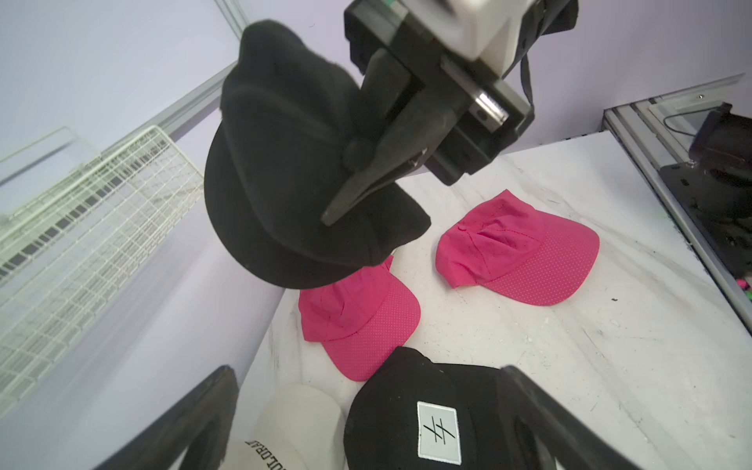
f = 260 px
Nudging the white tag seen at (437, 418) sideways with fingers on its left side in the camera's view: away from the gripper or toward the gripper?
away from the gripper
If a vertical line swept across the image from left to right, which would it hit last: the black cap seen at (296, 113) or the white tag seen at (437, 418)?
the white tag
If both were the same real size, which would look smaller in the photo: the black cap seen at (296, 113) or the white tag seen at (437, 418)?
the white tag
